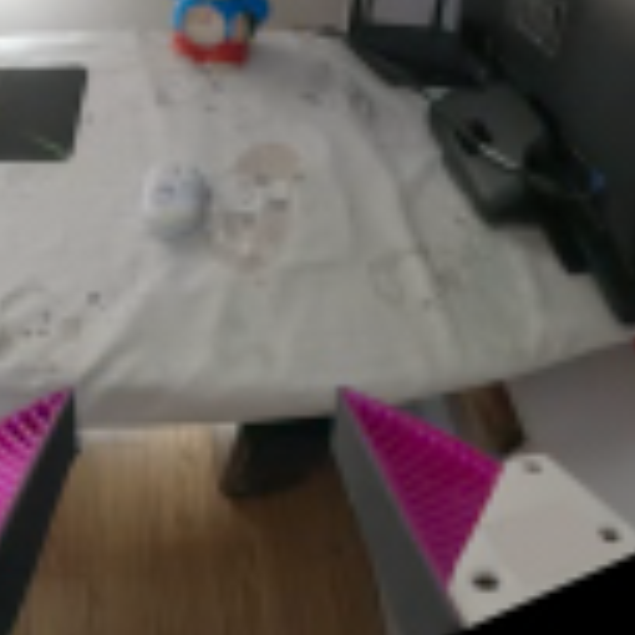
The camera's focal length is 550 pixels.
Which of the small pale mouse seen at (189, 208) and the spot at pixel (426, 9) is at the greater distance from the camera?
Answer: spot at pixel (426, 9)
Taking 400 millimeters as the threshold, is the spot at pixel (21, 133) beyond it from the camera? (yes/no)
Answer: Yes
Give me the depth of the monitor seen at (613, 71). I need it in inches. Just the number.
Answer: 17
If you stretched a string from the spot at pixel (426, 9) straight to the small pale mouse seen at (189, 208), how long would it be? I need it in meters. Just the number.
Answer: 0.82
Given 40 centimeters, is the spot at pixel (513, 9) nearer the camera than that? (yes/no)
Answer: No
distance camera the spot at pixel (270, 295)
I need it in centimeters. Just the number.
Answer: 50
